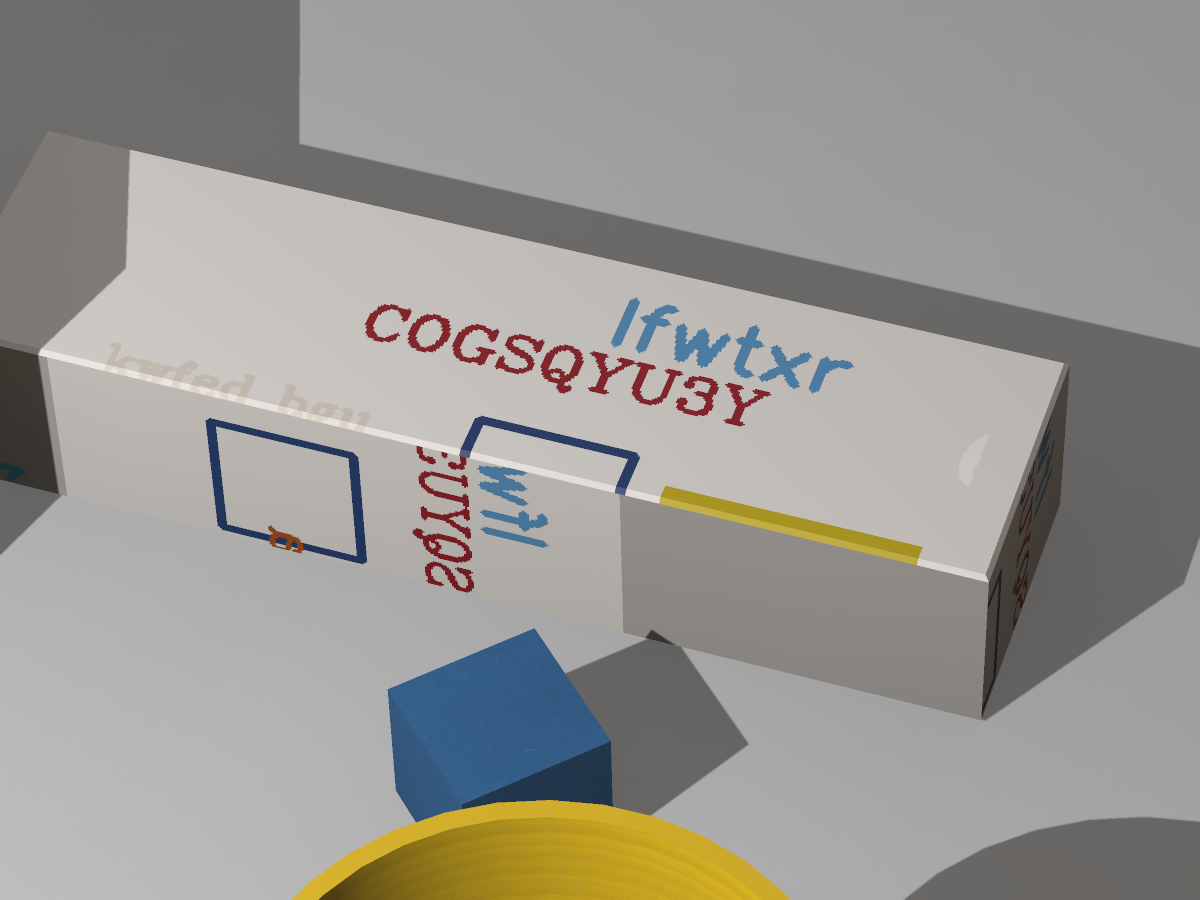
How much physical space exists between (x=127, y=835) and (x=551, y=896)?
0.13m

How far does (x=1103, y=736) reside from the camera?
852mm

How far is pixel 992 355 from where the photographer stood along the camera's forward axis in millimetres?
858

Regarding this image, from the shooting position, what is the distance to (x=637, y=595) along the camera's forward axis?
85.9cm

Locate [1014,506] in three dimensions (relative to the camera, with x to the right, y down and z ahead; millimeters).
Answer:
(67, 9, 837)

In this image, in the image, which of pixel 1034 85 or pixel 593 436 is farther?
pixel 1034 85

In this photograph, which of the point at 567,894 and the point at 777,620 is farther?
the point at 777,620

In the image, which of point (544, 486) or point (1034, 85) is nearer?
point (544, 486)

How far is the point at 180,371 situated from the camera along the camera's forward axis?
86.0 centimetres

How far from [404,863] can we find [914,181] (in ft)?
0.84

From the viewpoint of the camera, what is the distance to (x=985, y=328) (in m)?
0.91

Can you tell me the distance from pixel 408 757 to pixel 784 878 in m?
0.06

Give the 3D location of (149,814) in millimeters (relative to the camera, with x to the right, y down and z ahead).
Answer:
(-73, 59, 845)

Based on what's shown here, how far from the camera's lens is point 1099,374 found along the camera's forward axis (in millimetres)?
905

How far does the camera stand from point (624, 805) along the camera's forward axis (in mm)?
844

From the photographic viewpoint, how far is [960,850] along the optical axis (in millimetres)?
837
